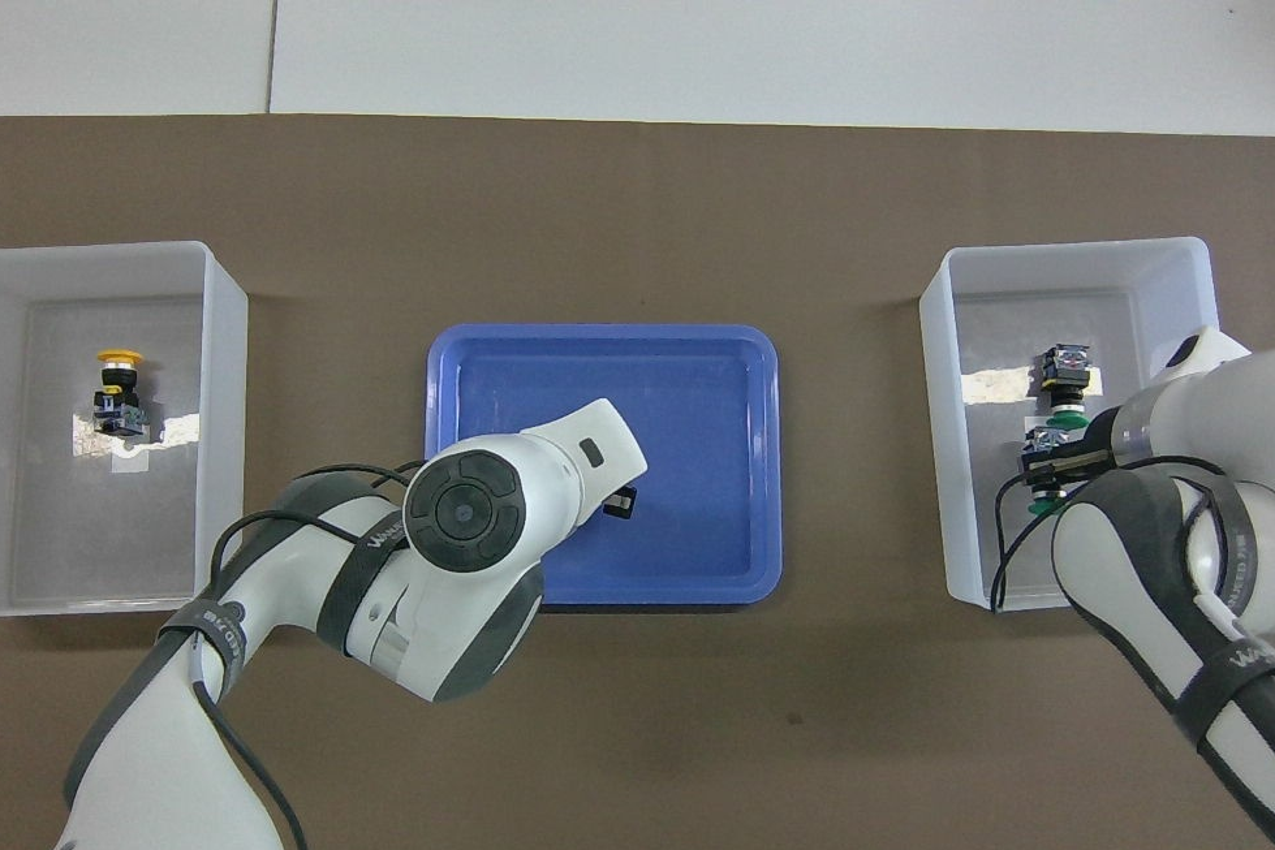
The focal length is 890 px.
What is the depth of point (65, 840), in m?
0.396
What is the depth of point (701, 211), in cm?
92.2
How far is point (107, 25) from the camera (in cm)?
94.6
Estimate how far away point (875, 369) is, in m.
0.894
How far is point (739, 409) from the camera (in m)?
0.886
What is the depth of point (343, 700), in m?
0.849
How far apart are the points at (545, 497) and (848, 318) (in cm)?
48.0
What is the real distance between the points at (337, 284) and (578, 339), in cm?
25.3
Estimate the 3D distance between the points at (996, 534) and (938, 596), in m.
0.124
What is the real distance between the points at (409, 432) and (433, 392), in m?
0.049
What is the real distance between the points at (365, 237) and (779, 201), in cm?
42.7
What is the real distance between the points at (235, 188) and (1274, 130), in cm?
108.2
